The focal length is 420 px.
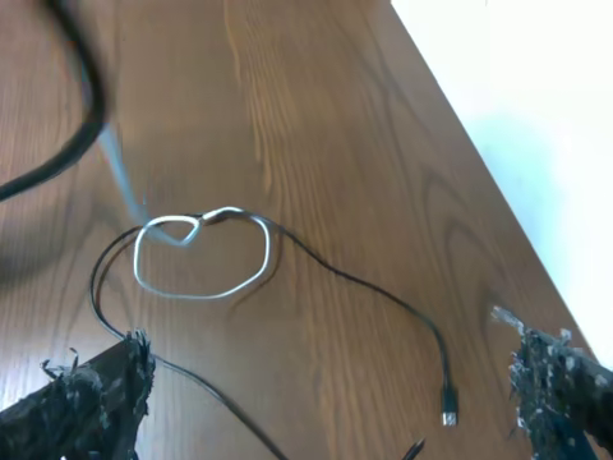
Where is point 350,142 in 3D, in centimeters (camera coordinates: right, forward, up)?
(7.0, 65.2, 13.8)

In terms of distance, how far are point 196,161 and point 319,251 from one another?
22.6 cm

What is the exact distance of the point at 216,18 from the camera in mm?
787

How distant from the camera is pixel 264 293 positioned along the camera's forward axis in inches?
20.18

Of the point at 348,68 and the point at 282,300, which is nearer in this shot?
the point at 282,300

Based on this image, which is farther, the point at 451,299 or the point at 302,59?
the point at 302,59

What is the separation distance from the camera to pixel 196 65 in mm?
715

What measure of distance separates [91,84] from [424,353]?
25.23 inches

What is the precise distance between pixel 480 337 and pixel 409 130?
1.140 feet

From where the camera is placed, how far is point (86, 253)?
1.710 feet

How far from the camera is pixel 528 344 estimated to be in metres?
0.09

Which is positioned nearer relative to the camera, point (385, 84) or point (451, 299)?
point (451, 299)

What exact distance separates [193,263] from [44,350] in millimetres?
182

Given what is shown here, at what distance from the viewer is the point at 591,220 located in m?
0.48

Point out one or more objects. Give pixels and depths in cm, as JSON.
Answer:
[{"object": "black plug", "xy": [448, 413], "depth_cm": 45.3}]

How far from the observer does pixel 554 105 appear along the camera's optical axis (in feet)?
1.65

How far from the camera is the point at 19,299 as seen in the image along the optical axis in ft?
1.60

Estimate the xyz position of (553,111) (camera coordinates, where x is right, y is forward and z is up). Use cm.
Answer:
(31.2, 50.6, 14.9)
